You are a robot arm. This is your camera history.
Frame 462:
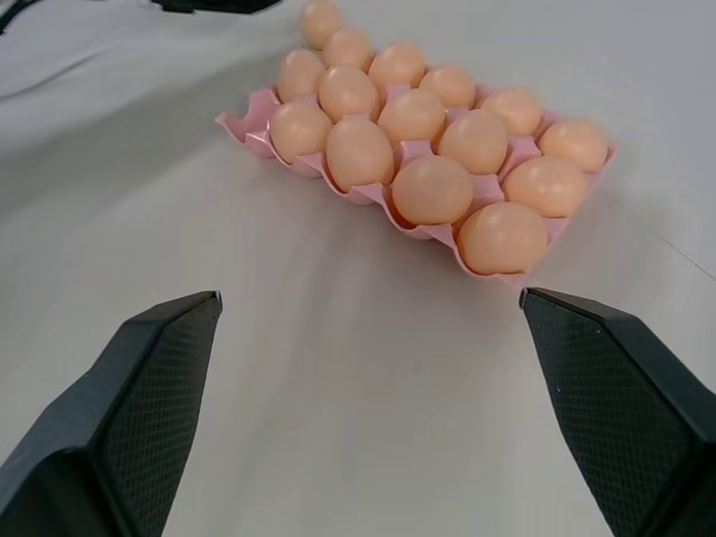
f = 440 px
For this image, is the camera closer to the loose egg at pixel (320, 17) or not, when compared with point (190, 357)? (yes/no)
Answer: no
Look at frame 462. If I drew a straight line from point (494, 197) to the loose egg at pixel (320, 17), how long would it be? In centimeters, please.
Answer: approximately 23.2cm
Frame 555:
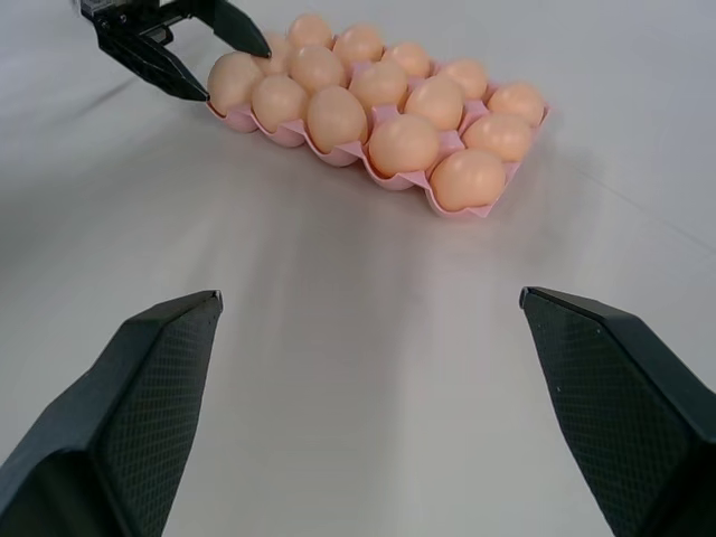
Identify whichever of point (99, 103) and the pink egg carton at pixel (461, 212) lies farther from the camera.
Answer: point (99, 103)
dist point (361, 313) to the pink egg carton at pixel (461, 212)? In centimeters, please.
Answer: approximately 8.2cm
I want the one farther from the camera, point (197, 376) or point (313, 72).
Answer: point (313, 72)
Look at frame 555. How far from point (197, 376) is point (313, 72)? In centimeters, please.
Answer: approximately 27.3cm
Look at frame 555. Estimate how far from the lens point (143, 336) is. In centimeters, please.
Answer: approximately 7.1cm
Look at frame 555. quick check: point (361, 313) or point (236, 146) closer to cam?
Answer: point (361, 313)
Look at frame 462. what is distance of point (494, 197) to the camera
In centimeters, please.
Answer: approximately 23.3cm
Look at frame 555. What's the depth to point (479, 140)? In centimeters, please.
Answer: approximately 27.3cm
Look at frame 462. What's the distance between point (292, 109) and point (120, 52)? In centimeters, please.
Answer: approximately 24.2cm
